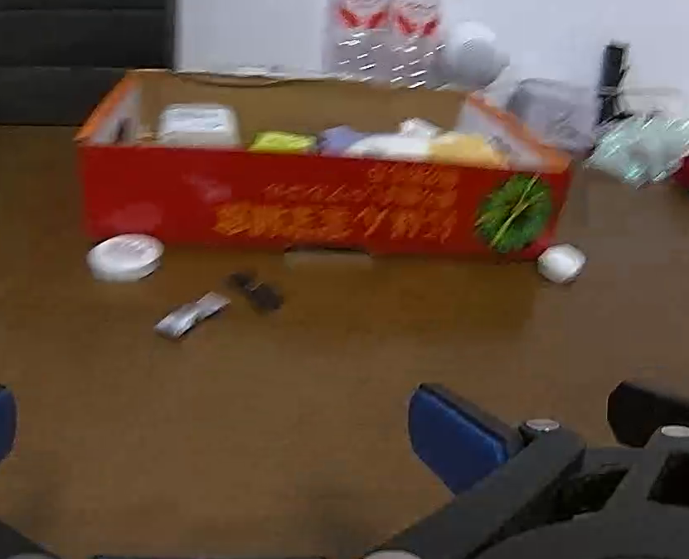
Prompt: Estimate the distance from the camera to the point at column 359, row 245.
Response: 404 millimeters

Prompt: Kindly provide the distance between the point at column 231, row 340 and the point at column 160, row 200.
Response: 111 millimeters

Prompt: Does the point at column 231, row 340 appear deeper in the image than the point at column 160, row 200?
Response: no

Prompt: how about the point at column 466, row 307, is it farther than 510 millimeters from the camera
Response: no

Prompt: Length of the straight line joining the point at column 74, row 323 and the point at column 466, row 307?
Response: 225 millimeters

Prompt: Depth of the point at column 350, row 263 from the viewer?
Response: 397 millimeters

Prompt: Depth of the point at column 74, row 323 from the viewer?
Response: 302 millimeters

